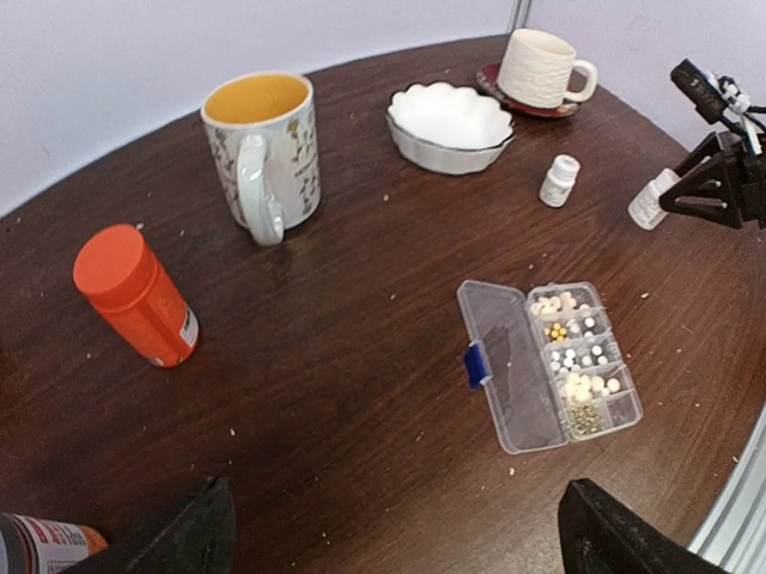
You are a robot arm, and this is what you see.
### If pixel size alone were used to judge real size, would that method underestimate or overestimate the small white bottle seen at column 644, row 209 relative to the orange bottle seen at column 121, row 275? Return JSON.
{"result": "underestimate"}

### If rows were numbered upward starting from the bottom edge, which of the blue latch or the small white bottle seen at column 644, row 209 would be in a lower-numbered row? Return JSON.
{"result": "the blue latch"}

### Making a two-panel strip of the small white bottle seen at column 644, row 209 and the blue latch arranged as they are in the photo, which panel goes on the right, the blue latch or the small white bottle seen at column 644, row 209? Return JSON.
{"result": "the small white bottle"}

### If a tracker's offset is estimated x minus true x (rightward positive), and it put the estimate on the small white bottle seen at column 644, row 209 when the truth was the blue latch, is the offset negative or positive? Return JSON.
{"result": "positive"}

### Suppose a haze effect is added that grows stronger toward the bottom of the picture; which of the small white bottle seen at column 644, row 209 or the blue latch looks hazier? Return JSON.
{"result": "the blue latch"}

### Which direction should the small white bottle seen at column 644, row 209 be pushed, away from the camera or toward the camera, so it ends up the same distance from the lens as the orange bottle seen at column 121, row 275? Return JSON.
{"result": "toward the camera"}

